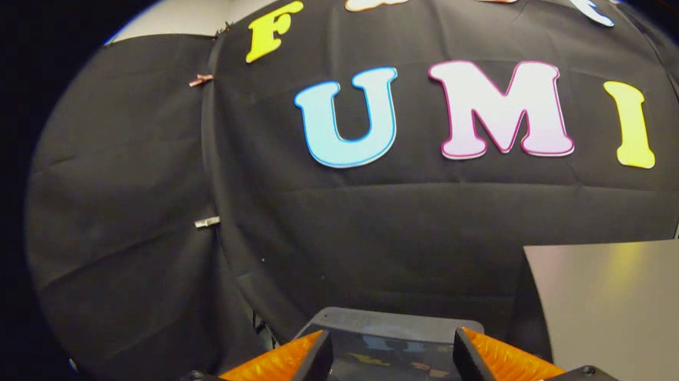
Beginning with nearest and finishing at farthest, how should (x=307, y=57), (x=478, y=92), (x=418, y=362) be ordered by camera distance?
(x=418, y=362) < (x=478, y=92) < (x=307, y=57)

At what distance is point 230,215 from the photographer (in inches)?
39.45

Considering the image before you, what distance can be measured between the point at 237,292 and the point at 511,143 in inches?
48.37

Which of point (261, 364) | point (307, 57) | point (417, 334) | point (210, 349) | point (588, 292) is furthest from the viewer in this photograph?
point (210, 349)

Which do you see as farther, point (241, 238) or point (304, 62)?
point (241, 238)

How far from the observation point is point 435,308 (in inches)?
25.96

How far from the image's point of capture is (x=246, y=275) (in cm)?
99.6

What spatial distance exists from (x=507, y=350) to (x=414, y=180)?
0.58m

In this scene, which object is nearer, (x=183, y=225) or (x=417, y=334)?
(x=417, y=334)

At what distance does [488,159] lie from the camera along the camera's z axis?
1.780 ft

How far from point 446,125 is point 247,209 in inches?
30.61

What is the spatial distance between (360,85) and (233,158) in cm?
57.9

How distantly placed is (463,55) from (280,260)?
985mm

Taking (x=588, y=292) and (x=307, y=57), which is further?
(x=307, y=57)

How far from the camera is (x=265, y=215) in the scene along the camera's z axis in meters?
0.91

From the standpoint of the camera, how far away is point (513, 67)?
18.48 inches

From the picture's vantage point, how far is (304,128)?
2.554ft

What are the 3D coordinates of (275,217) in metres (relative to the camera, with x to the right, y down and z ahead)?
(-0.232, 0.103, 0.886)

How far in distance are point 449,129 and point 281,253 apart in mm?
738

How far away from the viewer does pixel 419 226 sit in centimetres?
64.6

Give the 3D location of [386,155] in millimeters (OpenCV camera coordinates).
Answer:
(122, -109, 666)

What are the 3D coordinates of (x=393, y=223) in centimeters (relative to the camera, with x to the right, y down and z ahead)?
(14.8, 10.4, 68.1)

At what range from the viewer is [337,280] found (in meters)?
0.81
